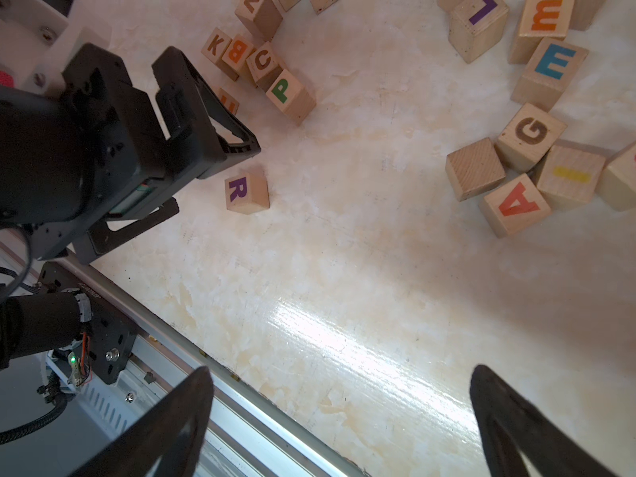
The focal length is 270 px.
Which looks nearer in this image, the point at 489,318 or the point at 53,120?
the point at 53,120

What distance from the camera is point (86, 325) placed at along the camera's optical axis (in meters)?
0.35

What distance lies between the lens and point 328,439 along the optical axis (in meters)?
0.23

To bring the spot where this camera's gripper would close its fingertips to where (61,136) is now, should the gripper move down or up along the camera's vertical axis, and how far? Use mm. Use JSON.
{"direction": "up", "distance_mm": 88}

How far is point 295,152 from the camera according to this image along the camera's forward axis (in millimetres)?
273

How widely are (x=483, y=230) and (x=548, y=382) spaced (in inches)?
4.17

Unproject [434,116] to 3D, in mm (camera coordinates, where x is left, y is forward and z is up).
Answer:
(-101, 221, 98)

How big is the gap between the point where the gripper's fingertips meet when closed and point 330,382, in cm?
15.7

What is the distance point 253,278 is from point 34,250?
0.499 feet

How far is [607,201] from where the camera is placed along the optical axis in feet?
0.55

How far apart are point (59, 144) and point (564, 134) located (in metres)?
0.30

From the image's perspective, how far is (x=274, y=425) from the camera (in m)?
0.26

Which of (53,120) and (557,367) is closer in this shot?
(53,120)

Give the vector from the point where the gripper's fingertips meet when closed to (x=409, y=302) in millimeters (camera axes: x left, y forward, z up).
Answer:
(-68, 120, -1)

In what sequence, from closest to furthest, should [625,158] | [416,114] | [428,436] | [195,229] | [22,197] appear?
[22,197]
[625,158]
[428,436]
[416,114]
[195,229]

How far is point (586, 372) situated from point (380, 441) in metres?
0.15

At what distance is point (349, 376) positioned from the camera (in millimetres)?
230

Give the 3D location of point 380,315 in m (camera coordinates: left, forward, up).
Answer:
(-0.054, 0.224, -0.060)

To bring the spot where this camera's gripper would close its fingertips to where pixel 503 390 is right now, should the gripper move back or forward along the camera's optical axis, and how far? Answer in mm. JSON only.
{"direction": "back", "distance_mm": 22}

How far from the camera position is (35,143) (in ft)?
0.36

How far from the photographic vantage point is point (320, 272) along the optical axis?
0.818 ft

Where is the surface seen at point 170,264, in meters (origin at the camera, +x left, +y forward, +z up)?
(0.170, 0.325, -0.028)

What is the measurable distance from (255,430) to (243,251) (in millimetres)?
160

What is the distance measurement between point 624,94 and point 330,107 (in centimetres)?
22.6

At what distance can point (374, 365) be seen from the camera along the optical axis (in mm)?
223

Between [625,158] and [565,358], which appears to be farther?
[565,358]

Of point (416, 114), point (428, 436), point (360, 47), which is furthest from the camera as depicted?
point (360, 47)
